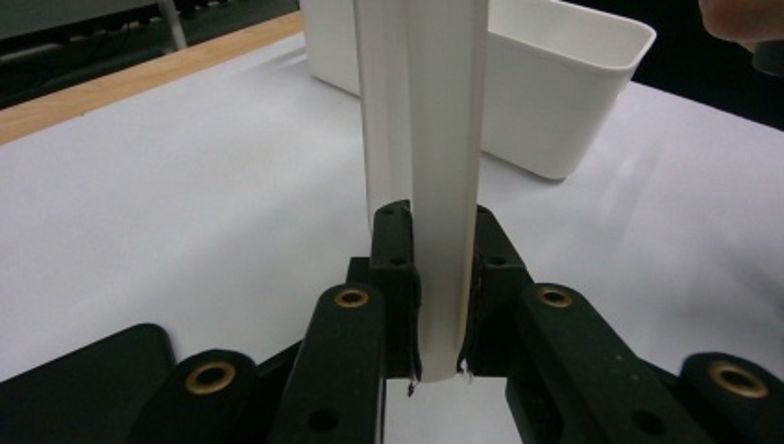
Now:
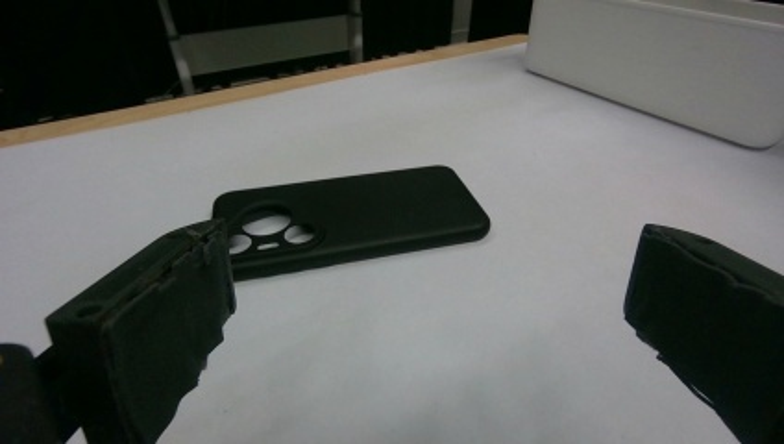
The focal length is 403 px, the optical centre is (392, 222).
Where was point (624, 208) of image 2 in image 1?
hidden
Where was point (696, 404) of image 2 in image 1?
out of view
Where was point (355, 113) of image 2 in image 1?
[43, 208]
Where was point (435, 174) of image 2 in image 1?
[128, 348]
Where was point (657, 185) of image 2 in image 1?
hidden
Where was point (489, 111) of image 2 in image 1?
[250, 168]
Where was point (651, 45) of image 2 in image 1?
[434, 61]
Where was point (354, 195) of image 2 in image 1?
out of view
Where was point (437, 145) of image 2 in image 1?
[161, 256]
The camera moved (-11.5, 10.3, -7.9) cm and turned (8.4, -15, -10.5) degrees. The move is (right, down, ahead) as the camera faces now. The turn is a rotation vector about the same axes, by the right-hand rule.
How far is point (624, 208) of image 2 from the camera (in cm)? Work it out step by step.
In image 1: hidden, so can't triangulate
Depth by eye ≈ 27.4 cm
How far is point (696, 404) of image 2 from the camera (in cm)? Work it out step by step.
In image 1: out of view, so can't triangulate
Depth by eye ≈ 16.6 cm
